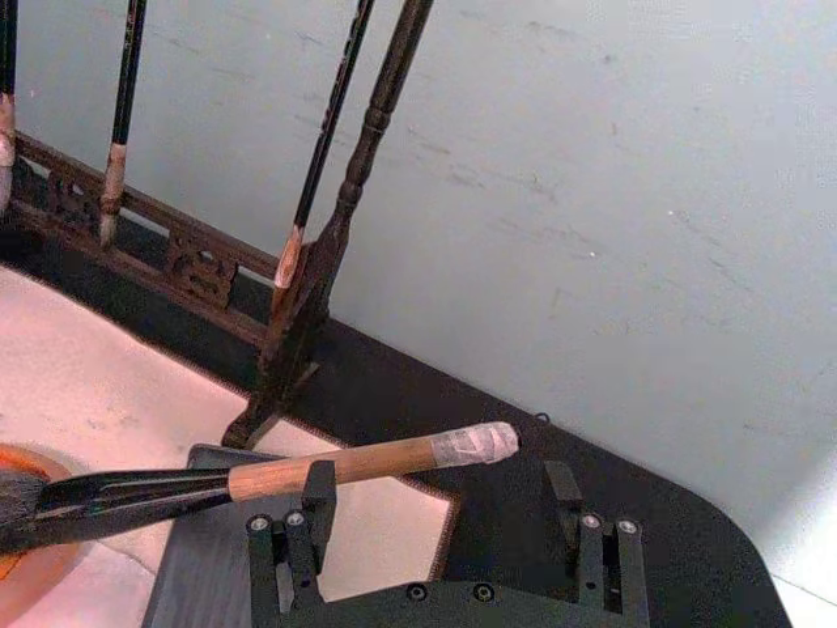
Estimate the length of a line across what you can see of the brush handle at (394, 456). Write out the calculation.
True size ~ 11.4 cm
Endpoints: (229, 482), (517, 438)
Size in pixels = sqrt((517 - 229)**2 + (482 - 438)**2) = 291 px
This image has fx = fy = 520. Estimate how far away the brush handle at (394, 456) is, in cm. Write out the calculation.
Depth = focal length * true size / size in pixels = 520 * 11.4 / 291 = 20.4 cm
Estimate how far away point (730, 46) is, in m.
0.342
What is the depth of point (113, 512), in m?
0.190
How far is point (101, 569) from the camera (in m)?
0.227
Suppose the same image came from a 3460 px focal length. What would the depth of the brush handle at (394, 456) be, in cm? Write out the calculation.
Depth = focal length * true size / size in pixels = 3460 * 11.4 / 291 = 135.5 cm
